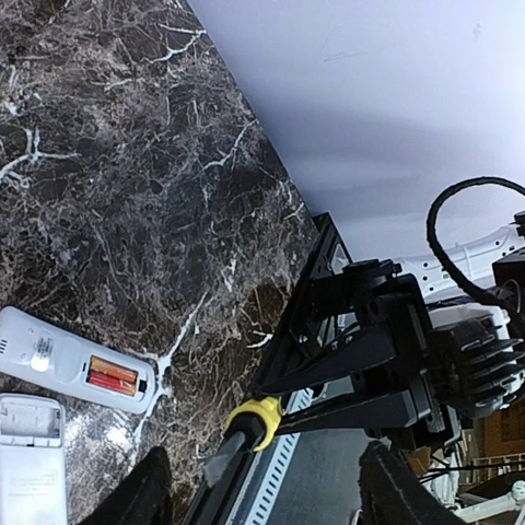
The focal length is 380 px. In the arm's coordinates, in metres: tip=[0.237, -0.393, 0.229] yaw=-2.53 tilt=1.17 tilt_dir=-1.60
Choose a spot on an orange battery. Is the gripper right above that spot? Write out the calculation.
Orange battery: at (98, 365)
Going straight down, the gripper lands at: (18, 419)
Offset right in the picture ≈ 0.056 m
Offset up in the picture ≈ 0.047 m
Picture right, in the arm's axes = (cos(yaw), sin(yaw)) = (cos(-2.53), sin(-2.53)) = (-0.819, -0.574)
Picture up, in the arm's axes = (-sin(yaw), cos(yaw)) = (0.574, -0.819)
Move = offset right × picture right + offset up × picture up = 0.056 × (-0.819, -0.574) + 0.047 × (0.574, -0.819) = (-0.019, -0.071) m
Target = tip + move = (0.237, -0.393) + (-0.019, -0.071) = (0.218, -0.464) m
Length of the move = √((-0.019)² + (-0.071)²) = 0.073 m
Lined up (within 0.02 m)? 0.073 ≥ 0.02, so no
